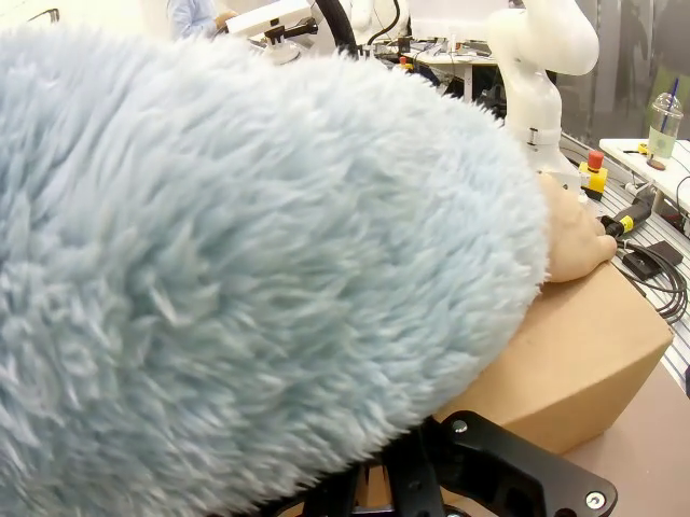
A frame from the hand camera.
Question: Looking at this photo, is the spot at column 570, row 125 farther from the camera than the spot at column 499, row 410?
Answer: Yep.

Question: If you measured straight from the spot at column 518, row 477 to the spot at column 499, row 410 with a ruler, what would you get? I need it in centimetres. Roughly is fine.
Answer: 8 cm.

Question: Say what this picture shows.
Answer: A fluffy light blue object fills much of the view in front of a brown box, with robotic equipment in the background.

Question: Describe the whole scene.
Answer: A fuzzy pale blue object covers most of the left and centre of the view, with black gripper parts below it and a brown box behind it. A white robot arm stands beyond, near a red and yellow button and some black cables. White tables with equipment and a drink cup are in the background.

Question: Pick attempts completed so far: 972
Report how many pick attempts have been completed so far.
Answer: So far, 972 pick attempts have been completed.

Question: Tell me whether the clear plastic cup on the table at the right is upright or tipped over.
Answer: Upright

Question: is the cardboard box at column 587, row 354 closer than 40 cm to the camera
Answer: Yep.

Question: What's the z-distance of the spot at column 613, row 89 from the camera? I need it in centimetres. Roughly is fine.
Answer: 242 cm.

